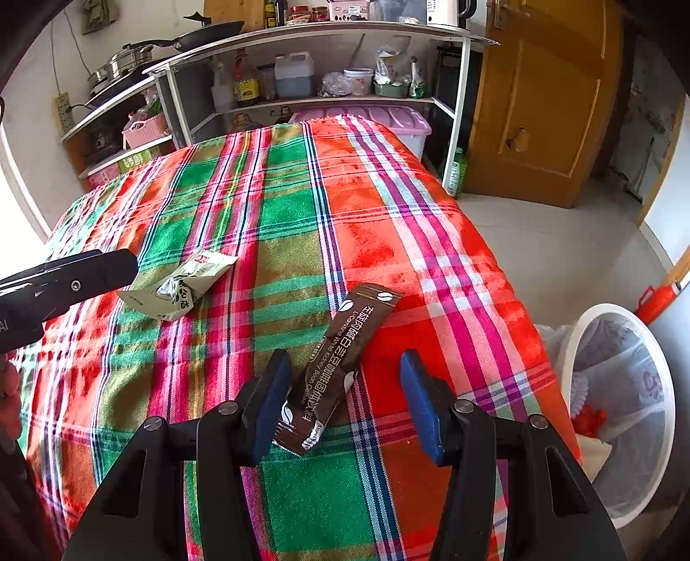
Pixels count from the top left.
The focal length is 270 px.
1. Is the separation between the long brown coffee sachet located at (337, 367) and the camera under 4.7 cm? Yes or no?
No.
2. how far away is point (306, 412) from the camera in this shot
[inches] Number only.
4.1
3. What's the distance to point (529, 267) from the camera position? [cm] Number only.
83.0
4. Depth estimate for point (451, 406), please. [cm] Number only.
7.6
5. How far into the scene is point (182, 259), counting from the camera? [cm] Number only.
17.2
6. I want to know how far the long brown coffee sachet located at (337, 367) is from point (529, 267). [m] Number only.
1.017
